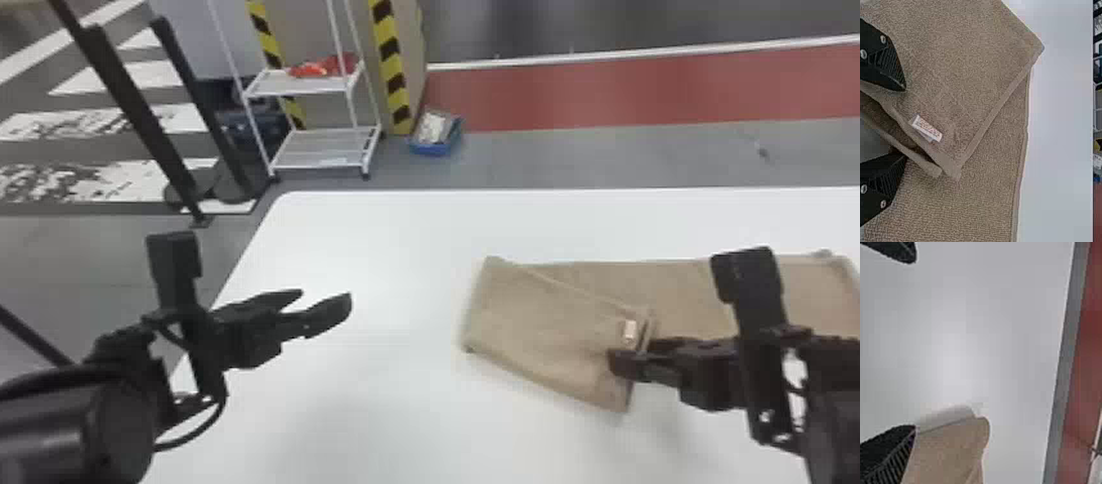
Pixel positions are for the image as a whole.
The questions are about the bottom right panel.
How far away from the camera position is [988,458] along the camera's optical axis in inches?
21.39

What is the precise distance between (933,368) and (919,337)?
4.9cm

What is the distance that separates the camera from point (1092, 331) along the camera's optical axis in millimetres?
2483

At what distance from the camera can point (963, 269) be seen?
377 mm

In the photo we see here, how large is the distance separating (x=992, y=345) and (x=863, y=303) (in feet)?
0.621

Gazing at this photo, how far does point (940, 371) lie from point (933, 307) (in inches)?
3.40

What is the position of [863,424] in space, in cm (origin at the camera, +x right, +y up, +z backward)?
(-12.5, -6.6, -37.3)

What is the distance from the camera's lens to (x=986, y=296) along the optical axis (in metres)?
0.415

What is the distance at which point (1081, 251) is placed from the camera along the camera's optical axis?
1.944 metres

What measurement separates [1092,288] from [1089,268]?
0.183 metres

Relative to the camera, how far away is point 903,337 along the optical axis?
36.4cm

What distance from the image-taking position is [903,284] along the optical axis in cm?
34.0

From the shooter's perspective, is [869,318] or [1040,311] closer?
[869,318]

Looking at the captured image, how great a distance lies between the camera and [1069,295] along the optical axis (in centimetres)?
203.3

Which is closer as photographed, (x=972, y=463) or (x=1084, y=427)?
(x=972, y=463)

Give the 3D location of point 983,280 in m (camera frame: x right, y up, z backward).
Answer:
(0.005, 0.108, -0.402)

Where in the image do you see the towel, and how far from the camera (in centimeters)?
[947,470], 44.1 centimeters
